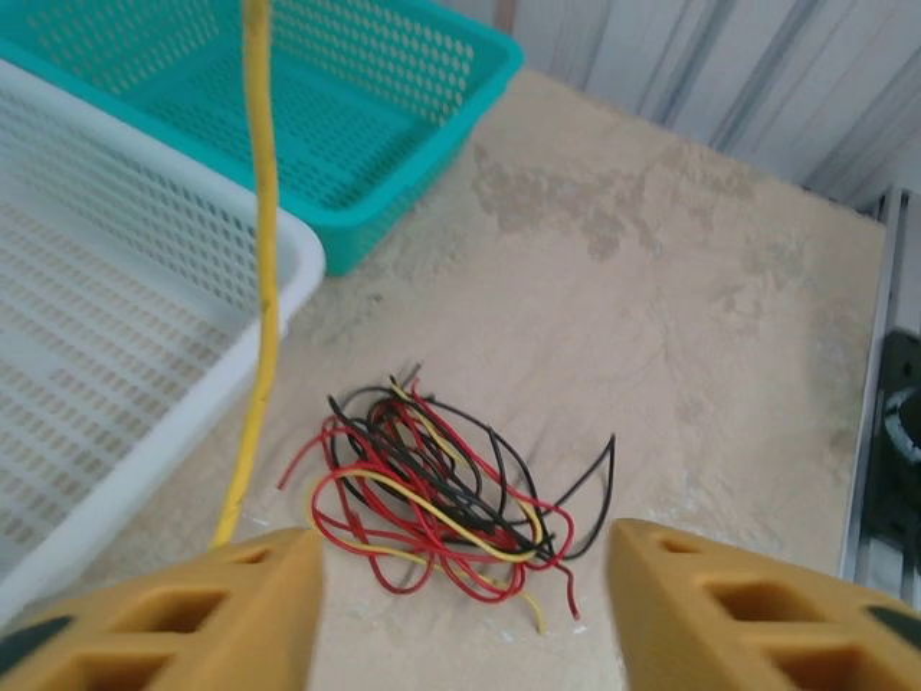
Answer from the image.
How far is the white basket at [130, 295] from my fingertips in millimetres?
Answer: Around 395 millimeters
